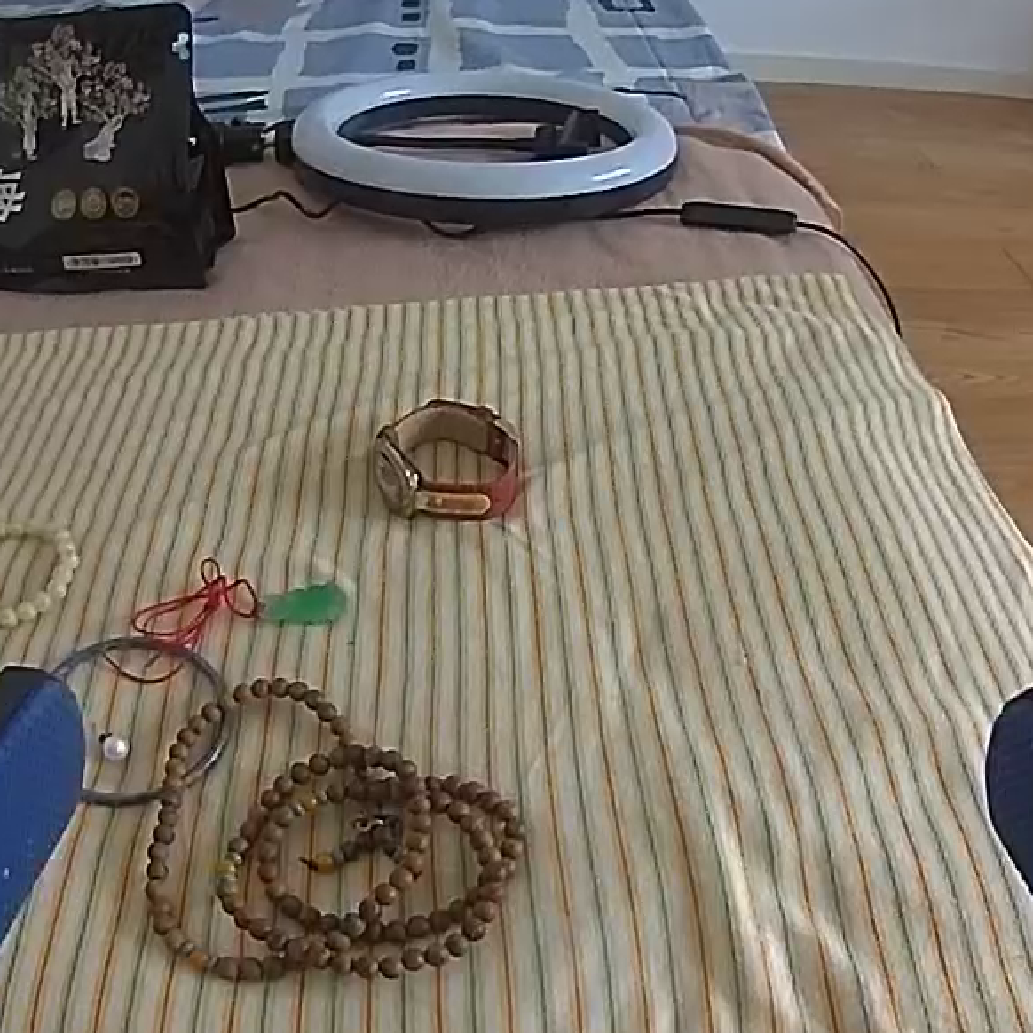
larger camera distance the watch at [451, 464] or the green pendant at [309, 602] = The watch.
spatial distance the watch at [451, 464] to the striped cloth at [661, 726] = 6 inches.
